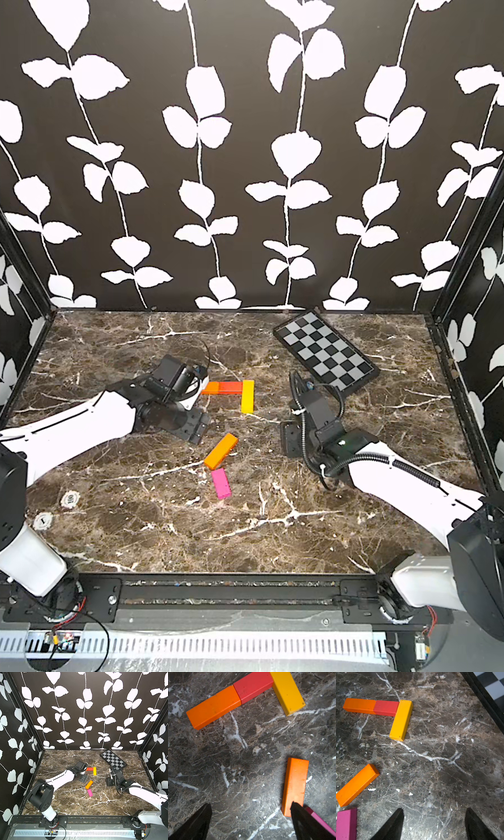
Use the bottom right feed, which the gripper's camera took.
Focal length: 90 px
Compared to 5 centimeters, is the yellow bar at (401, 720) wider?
No.

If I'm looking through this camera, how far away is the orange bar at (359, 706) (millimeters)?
Approximately 235 millimeters.

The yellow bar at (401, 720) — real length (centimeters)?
Approximately 9.4 centimeters.

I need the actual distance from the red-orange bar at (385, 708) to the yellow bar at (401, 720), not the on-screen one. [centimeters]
Approximately 5.2 centimeters.

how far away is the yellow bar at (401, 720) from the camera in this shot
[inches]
Approximately 8.4 inches.

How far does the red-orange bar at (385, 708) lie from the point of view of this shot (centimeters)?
Approximately 22.4 centimeters.

